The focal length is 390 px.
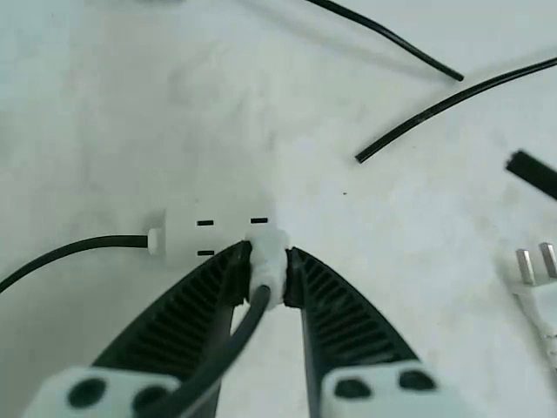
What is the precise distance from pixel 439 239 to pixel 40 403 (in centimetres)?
16.3

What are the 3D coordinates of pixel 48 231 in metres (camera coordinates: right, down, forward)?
(-0.105, 0.010, 0.173)

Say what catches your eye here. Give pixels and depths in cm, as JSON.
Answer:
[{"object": "white outlet socket", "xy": [207, 236], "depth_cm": 17.7}, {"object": "small white two-prong plug", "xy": [268, 256], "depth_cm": 12.6}, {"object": "loose plug", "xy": [543, 305], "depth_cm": 18.1}]

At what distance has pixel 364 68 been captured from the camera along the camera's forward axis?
7.49 inches

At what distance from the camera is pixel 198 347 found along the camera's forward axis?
0.09 metres

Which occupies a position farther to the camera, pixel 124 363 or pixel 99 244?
pixel 99 244

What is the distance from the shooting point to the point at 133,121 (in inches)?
7.12

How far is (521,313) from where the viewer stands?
182mm

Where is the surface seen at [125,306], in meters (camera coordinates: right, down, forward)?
(-0.070, 0.043, 0.172)

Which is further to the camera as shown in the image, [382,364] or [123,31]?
[123,31]

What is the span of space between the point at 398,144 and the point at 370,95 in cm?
2.7

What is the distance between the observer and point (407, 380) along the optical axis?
78 millimetres

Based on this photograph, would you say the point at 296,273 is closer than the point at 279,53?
Yes

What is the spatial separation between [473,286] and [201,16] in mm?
180

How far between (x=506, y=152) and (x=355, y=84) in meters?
0.08

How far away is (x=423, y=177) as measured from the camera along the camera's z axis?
0.611 feet

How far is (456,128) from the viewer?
190 millimetres

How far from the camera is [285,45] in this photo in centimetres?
18.9
